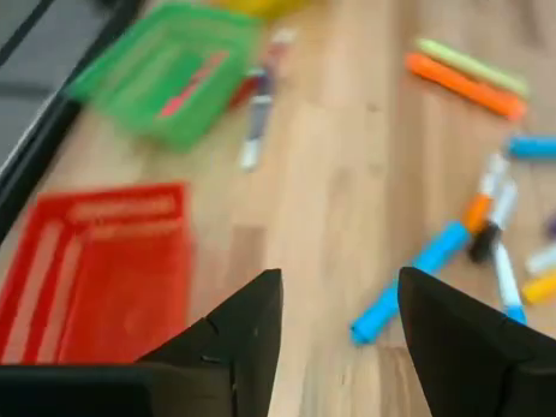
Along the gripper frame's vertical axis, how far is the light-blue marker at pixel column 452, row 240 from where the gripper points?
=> 2.4 inches down
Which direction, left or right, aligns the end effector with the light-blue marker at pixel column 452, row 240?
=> right
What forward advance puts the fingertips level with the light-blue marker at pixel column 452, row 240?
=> 6.9 inches
